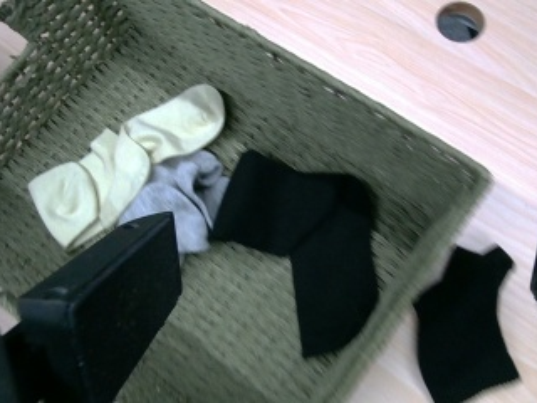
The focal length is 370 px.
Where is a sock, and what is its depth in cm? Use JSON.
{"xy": [467, 365], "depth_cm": 29.7}
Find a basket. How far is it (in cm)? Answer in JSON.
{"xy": [116, 54], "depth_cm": 38.5}
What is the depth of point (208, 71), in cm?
36.9
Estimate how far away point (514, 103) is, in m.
0.350
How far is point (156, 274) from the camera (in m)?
0.079
